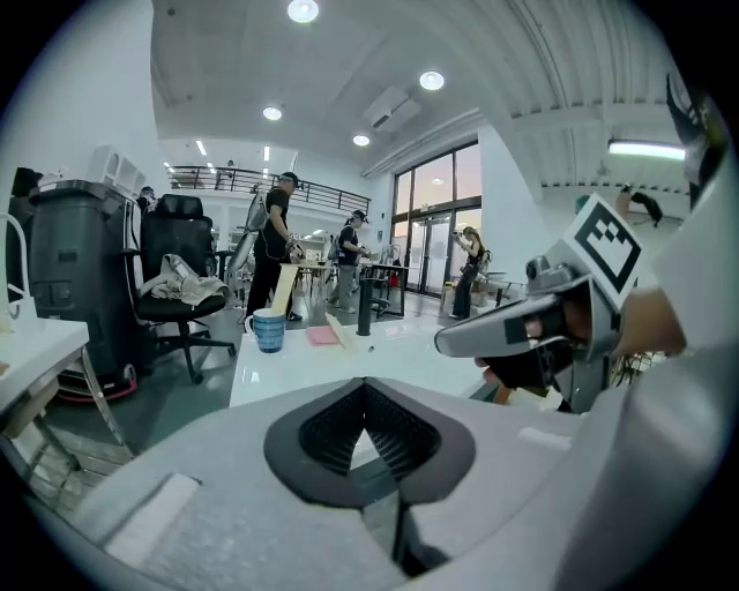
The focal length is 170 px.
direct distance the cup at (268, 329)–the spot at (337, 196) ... 6.50 m.
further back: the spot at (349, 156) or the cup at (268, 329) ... The spot at (349, 156).
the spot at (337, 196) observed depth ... 5.73 m.
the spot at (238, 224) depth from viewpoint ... 4.74 m.
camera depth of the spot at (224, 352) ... 1.02 m.
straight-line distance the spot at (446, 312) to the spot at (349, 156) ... 6.29 m.
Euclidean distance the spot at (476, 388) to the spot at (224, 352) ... 1.48 m.
